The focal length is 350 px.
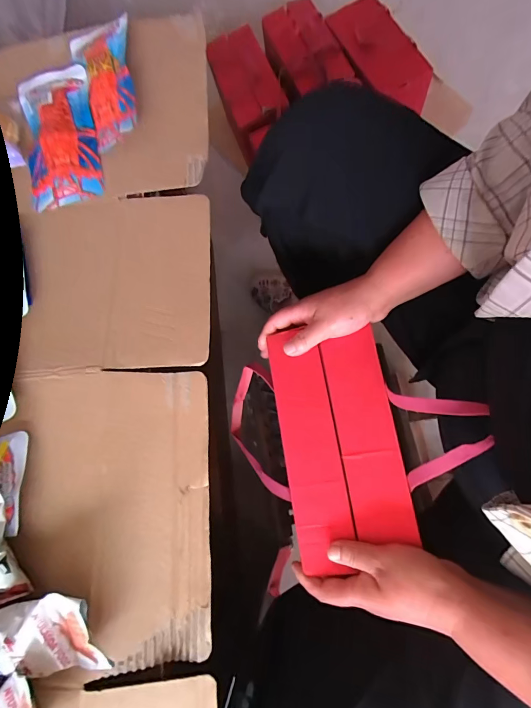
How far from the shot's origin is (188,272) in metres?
0.415

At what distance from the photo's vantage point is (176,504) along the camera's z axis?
357 mm

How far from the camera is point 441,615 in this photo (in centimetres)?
29.4

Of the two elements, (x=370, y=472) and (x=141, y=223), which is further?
(x=141, y=223)

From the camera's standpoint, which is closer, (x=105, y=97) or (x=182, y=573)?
(x=182, y=573)

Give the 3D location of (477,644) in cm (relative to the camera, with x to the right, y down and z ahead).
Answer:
(16.8, 23.0, 27.8)

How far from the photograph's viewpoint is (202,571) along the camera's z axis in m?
0.340

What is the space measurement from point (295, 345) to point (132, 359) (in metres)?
0.180

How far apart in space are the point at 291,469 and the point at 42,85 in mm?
597

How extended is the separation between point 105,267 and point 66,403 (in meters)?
0.165

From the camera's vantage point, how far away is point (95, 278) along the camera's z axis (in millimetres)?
419

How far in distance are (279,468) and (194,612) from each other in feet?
0.799

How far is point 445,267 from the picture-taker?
35.2 cm

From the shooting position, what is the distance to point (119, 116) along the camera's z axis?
0.449 meters

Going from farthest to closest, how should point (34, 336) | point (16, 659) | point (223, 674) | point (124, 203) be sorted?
point (223, 674) > point (124, 203) > point (34, 336) > point (16, 659)

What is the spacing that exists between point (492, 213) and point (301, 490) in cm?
32.1

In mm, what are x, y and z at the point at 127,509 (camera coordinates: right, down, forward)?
(-138, 155, 351)

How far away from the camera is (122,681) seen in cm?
31.3

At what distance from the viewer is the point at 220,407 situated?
0.763 m

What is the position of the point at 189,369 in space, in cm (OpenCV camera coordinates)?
(-8.3, 1.7, 38.4)

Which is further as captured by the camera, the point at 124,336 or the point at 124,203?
the point at 124,203

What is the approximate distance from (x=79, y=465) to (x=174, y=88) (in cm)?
49.4

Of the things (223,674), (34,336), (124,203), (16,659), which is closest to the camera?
(16,659)
